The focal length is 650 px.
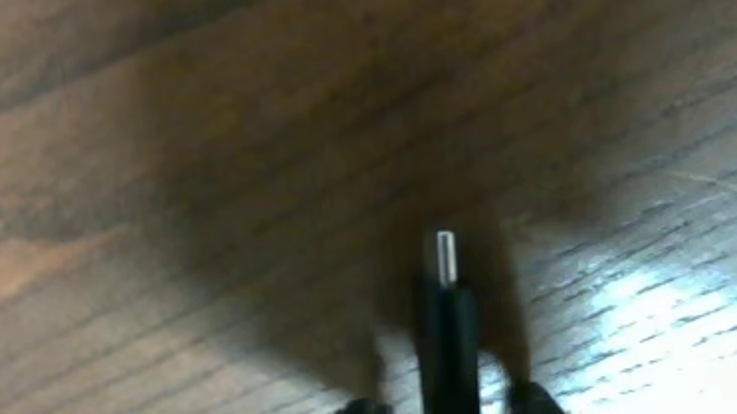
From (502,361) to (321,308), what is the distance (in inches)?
1.11

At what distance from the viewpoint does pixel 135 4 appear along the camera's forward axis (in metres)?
0.09

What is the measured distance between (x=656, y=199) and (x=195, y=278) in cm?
6.8

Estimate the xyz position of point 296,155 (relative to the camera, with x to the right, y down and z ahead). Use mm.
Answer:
(-10, -7, 90)

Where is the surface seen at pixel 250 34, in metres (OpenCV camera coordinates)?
(-0.015, -0.022, 0.085)

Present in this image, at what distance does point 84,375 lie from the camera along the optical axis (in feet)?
0.36

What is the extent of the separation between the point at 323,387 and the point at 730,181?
2.64 inches

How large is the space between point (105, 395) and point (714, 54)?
0.347 ft

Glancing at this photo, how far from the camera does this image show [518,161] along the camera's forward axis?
0.276ft

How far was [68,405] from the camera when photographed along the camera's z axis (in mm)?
113

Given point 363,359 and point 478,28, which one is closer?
point 478,28

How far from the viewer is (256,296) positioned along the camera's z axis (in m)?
0.10

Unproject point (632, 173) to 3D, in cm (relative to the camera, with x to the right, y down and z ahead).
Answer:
(3.5, -0.4, 8.2)

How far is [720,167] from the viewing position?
8.0cm

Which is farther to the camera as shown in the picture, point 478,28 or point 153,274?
point 153,274

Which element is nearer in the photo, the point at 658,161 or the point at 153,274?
the point at 658,161

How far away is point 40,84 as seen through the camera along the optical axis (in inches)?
3.66

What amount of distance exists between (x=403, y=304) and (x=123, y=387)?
0.05m

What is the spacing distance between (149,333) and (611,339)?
0.234 feet

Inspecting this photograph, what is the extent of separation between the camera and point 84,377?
0.11m

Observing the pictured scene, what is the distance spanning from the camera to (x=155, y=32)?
0.09 m
